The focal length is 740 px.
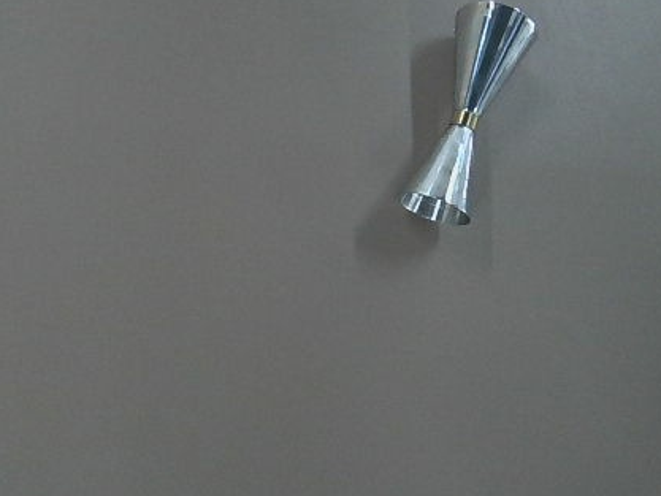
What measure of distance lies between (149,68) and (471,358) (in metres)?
0.23

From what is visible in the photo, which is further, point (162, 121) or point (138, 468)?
point (162, 121)

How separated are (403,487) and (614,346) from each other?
0.14 meters

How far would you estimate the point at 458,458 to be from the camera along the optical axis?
393 mm

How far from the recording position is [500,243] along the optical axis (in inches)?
16.49

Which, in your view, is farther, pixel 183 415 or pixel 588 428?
pixel 588 428

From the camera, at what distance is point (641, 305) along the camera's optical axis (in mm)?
430

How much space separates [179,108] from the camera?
1.290 feet

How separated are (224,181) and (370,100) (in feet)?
0.32

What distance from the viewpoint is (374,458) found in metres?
0.38

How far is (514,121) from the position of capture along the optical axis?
43.4 centimetres

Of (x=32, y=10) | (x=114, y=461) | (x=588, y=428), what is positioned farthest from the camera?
(x=588, y=428)

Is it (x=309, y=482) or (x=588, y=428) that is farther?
(x=588, y=428)

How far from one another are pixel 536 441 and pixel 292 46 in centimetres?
25.5

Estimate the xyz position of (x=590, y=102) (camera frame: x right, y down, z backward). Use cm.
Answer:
(15.8, -8.9, -44.7)

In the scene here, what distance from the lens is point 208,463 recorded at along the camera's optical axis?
1.202 feet

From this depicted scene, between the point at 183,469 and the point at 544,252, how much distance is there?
0.750ft

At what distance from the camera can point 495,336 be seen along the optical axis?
0.41 metres

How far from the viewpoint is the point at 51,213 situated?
371mm

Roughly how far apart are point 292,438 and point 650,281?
227mm

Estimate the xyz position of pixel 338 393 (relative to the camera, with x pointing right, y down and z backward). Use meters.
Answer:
(0.004, 0.075, -0.386)

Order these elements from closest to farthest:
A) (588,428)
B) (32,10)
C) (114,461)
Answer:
(114,461) < (32,10) < (588,428)

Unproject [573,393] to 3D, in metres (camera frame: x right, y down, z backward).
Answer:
(0.134, 0.080, -0.413)
